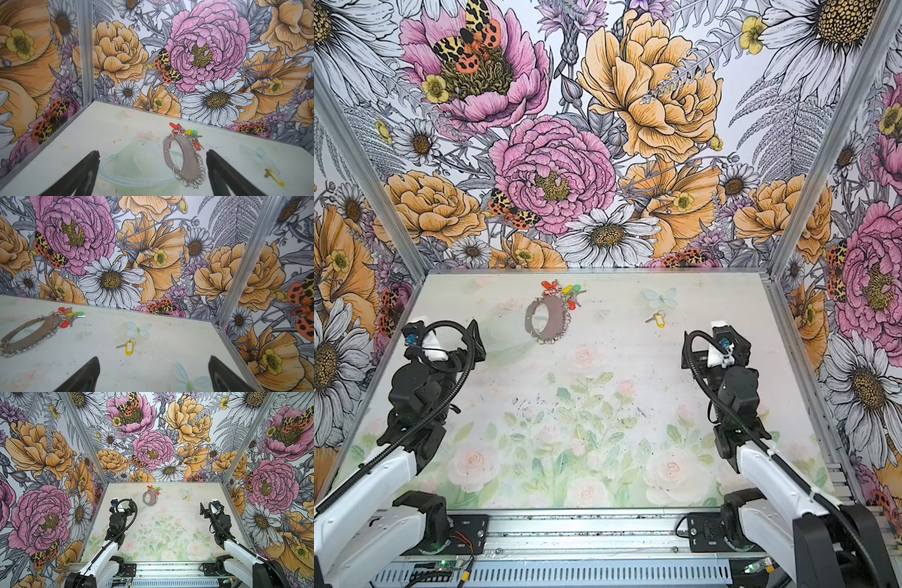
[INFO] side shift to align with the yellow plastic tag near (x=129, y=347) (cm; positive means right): -7.7
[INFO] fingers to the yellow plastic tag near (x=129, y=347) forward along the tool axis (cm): 19.6
